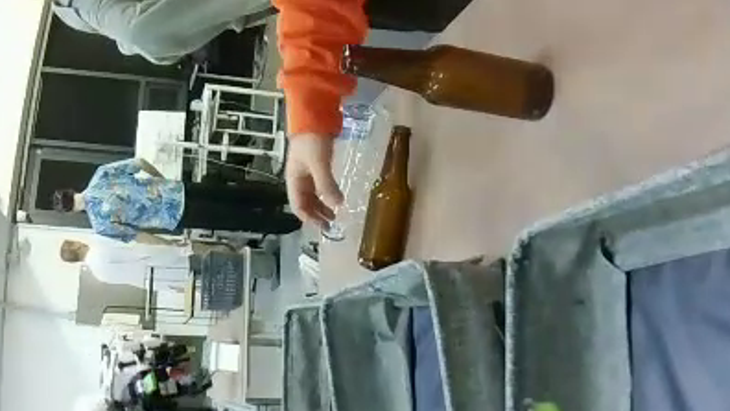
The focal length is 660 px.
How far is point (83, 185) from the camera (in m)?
5.738
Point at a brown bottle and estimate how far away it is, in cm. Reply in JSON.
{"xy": [448, 74], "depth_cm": 54.5}
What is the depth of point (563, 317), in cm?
47.7
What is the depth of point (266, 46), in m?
5.449
